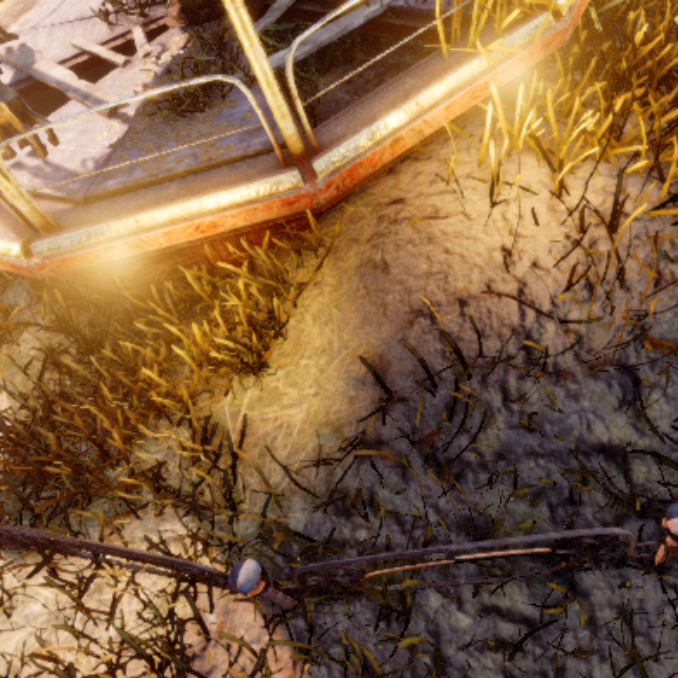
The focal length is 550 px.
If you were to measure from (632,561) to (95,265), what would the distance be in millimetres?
4035

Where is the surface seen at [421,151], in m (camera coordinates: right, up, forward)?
(0.63, 1.38, 4.21)

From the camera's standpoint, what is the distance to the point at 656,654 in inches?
95.7

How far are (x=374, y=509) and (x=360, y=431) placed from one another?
498mm

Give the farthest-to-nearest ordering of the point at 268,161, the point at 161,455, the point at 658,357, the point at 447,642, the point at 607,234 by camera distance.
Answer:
the point at 161,455 > the point at 268,161 > the point at 607,234 > the point at 658,357 > the point at 447,642

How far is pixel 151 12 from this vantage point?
6590 millimetres

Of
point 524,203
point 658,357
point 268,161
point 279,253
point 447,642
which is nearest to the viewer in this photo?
point 447,642

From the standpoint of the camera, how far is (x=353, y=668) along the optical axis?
9.17ft

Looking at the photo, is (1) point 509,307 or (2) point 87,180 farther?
(2) point 87,180

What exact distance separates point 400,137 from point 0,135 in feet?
11.2

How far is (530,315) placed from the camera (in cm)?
311

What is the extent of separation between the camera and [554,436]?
8.76ft

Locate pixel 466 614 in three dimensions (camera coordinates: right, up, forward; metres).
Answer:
(0.67, -1.45, 2.75)

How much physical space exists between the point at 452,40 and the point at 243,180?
193 centimetres

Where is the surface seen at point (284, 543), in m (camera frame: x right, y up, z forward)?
(-0.32, -1.26, 3.34)

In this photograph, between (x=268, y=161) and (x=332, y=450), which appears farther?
(x=268, y=161)

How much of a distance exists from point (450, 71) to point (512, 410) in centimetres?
229

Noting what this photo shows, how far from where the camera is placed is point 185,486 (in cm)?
392

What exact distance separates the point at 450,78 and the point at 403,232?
1023mm

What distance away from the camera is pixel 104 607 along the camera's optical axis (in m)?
3.51

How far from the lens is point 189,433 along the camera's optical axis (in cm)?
419

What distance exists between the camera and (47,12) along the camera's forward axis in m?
7.66
